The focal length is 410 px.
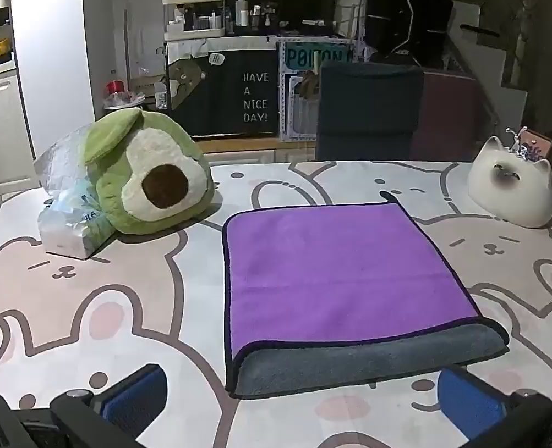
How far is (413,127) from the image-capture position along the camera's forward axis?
143.7 cm

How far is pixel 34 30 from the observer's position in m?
1.729

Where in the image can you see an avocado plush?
(149, 180)

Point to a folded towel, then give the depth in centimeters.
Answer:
(337, 278), 48.8 centimeters

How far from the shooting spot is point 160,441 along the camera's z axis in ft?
1.006

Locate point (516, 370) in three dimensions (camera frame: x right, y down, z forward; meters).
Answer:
(0.255, 0.150, 0.362)

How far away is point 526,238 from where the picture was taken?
0.582 metres

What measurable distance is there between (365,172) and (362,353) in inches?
18.21

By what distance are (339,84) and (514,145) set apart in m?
0.776

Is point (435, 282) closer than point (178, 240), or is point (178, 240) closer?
point (435, 282)

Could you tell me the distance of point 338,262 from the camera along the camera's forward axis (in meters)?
0.515

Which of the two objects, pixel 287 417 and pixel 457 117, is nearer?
pixel 287 417

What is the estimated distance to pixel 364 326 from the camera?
0.419 metres

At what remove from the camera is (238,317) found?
431 mm

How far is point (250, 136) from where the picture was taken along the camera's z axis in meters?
2.325

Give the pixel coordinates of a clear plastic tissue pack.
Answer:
[70, 224]

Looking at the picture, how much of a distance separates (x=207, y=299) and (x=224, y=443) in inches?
7.35

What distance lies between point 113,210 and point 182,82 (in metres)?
1.800

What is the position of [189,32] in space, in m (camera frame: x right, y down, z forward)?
(-0.468, -1.026, 1.991)

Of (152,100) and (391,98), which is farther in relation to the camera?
(152,100)
